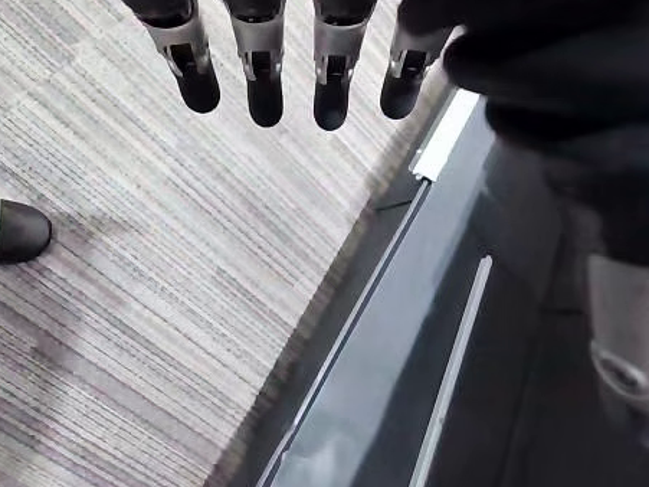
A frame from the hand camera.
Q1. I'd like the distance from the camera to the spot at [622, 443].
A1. Approx. 55.1 cm

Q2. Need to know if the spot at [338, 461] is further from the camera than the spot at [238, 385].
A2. No

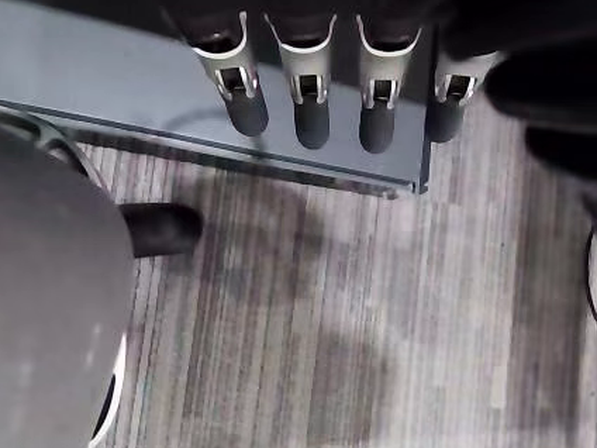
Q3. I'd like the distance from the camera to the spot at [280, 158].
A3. Approx. 49.4 cm

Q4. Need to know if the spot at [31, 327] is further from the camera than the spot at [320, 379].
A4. No

